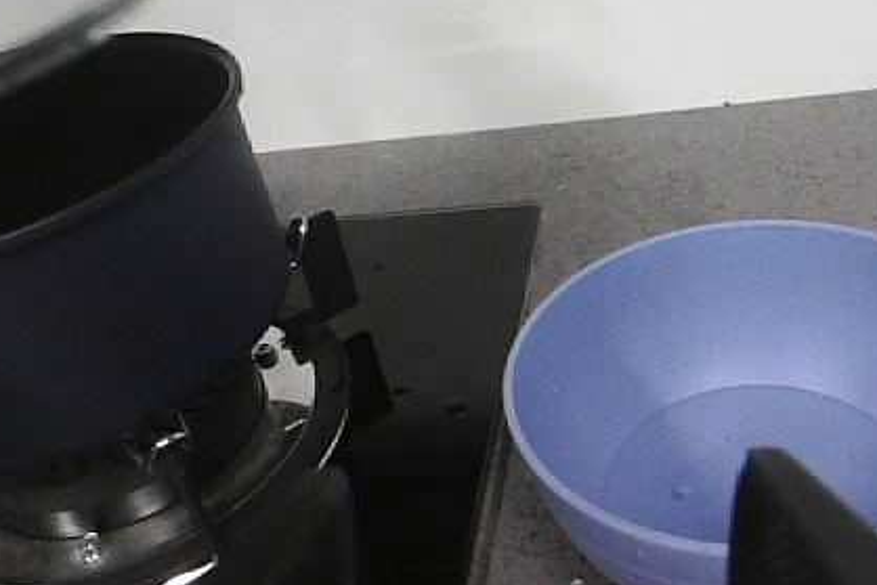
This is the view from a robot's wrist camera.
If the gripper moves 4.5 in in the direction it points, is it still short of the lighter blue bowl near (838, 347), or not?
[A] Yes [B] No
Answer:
[A] Yes
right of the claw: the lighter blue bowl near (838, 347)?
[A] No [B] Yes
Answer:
[B] Yes
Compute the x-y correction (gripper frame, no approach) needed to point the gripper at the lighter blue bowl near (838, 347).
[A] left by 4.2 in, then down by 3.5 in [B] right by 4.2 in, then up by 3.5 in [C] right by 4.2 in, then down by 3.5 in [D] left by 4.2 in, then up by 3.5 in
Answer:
[C] right by 4.2 in, then down by 3.5 in
